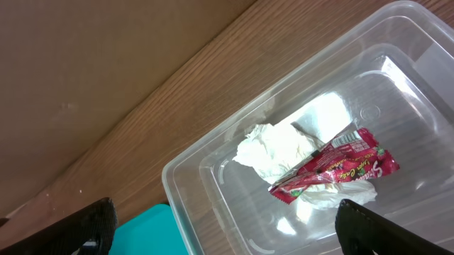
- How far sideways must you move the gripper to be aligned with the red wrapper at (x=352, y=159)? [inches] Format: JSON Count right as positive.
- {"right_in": 5.4}
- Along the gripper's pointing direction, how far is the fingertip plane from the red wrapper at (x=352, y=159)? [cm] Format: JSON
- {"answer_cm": 14.0}
